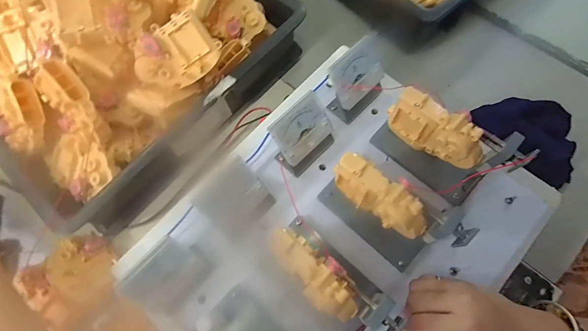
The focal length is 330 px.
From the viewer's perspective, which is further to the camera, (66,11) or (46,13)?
(46,13)

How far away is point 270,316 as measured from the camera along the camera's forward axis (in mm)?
344

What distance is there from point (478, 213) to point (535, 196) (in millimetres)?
62

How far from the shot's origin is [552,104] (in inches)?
18.02

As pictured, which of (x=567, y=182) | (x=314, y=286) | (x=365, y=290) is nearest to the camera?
(x=314, y=286)

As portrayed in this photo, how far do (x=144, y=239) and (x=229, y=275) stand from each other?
0.349 ft

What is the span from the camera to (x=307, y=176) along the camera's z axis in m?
0.388

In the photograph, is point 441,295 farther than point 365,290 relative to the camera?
No

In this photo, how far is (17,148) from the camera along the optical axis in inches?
15.84

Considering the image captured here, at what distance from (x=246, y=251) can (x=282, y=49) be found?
12.37 inches

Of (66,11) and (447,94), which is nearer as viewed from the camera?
(66,11)

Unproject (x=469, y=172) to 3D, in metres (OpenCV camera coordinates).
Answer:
(0.188, 0.008, 0.353)

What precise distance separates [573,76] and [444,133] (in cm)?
32.7

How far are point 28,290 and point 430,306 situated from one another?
17.78 inches

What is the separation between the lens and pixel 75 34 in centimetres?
35.2

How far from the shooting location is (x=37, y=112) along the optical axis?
1.288 ft

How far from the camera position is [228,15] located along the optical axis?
1.448 ft

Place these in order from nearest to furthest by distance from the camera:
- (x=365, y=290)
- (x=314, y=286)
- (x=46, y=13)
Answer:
1. (x=314, y=286)
2. (x=365, y=290)
3. (x=46, y=13)

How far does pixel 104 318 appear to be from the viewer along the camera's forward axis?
0.372m

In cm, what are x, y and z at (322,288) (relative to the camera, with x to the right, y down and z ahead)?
(2.3, 10.2, 27.2)

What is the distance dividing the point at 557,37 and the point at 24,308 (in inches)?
37.89

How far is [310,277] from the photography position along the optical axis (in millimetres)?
274

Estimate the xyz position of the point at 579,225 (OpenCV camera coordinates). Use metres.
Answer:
(0.370, 0.078, 0.425)
